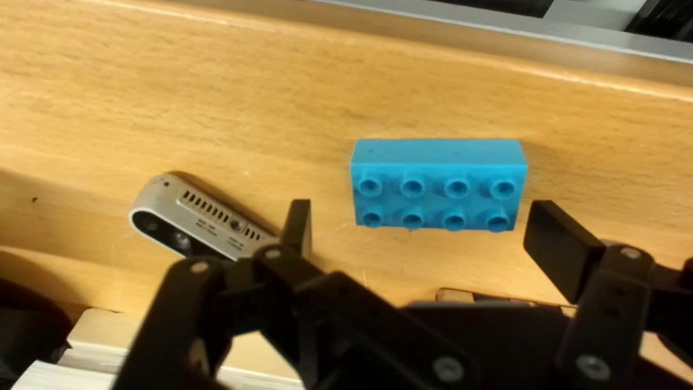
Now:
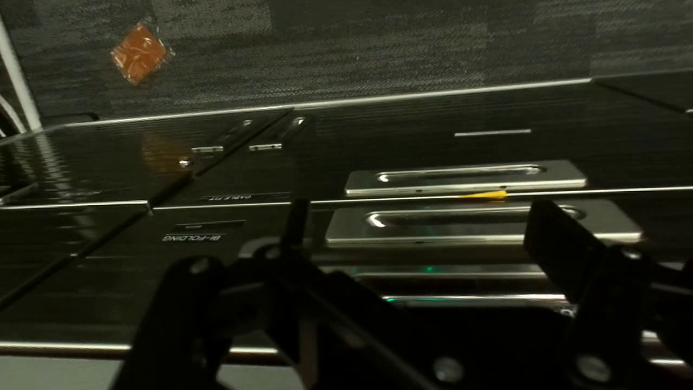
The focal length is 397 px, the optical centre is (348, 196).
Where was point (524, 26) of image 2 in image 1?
out of view
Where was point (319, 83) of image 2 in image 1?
out of view
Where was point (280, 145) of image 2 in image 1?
out of view
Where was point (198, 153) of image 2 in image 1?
out of view
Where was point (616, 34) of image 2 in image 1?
out of view
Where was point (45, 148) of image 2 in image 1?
out of view
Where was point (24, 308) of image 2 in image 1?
out of view
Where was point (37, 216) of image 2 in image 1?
out of view
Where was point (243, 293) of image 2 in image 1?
on the gripper
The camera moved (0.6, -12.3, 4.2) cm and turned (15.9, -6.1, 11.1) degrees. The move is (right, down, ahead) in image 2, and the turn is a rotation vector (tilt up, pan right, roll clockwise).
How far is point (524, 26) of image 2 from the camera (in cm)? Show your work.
In image 1: out of view, so can't triangulate
Depth ≈ 97.3 cm
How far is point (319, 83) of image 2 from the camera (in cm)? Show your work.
In image 1: out of view, so can't triangulate
Depth ≈ 110.2 cm
